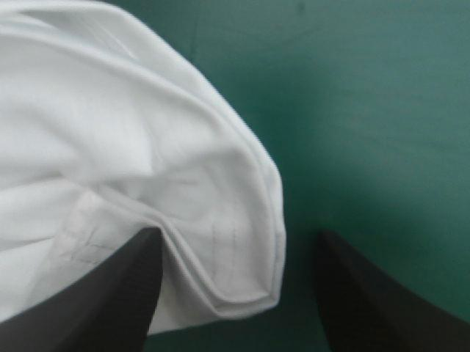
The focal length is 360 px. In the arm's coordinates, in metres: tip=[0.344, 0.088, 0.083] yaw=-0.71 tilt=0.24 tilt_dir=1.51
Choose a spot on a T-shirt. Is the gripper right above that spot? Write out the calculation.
T-shirt: at (235, 279)
Where the gripper would land: (238, 254)
Offset right in the image ~ 0.000 m
Offset up in the image ~ -0.008 m
Image right, in the arm's axes = (cos(yaw), sin(yaw)) = (cos(-0.71), sin(-0.71)) = (0.758, -0.652)
Image up, in the arm's axes = (-sin(yaw), cos(yaw)) = (0.652, 0.758)
Move = offset right * image right + offset up * image up = 0.000 * (0.758, -0.652) + (-0.008) * (0.652, 0.758) = (-0.005, -0.006) m
New position = tip + move = (0.344, 0.088) + (-0.005, -0.006) = (0.339, 0.082) m
Length of the move = sqrt((-0.005)**2 + (-0.006)**2) = 0.008 m
Lined up (within 0.02 m)? 0.008 < 0.02, so yes
